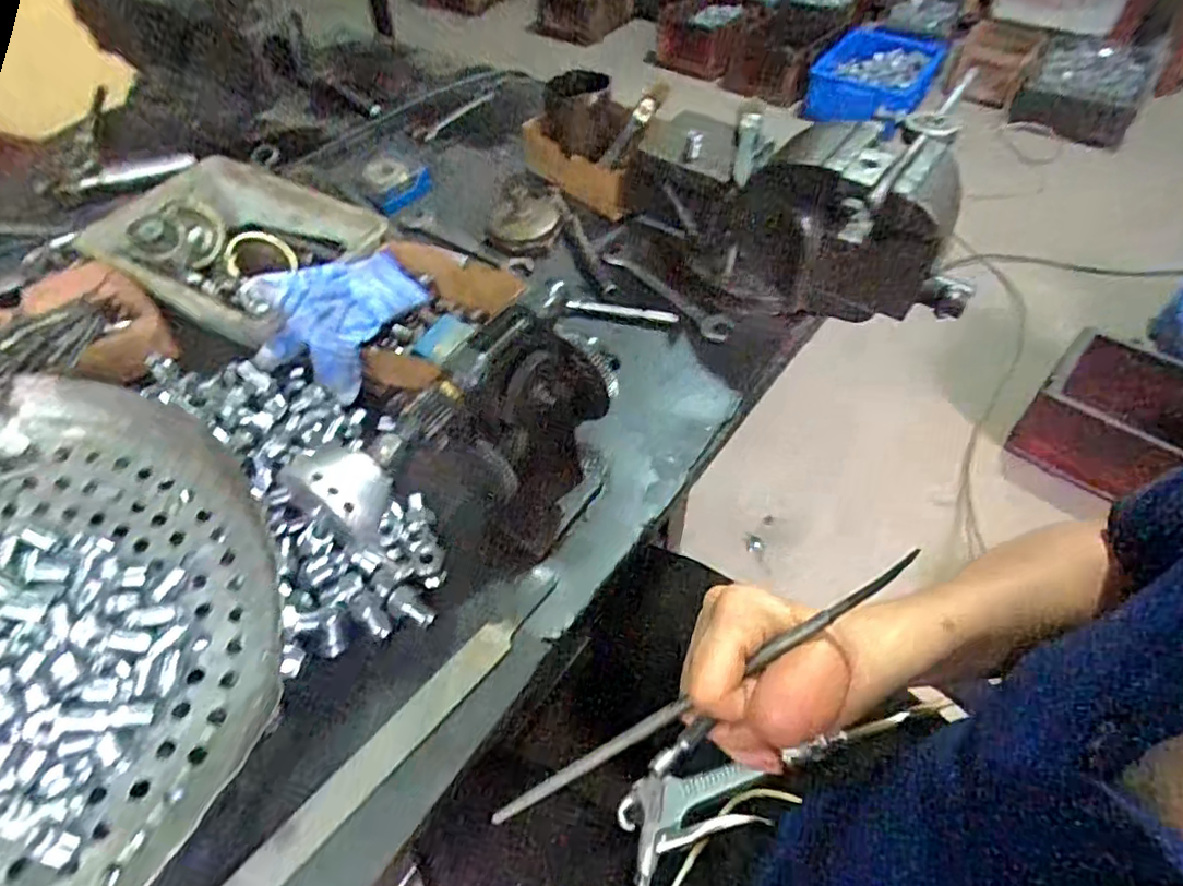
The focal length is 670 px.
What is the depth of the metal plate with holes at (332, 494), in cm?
31.3
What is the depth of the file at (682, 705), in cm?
29.3
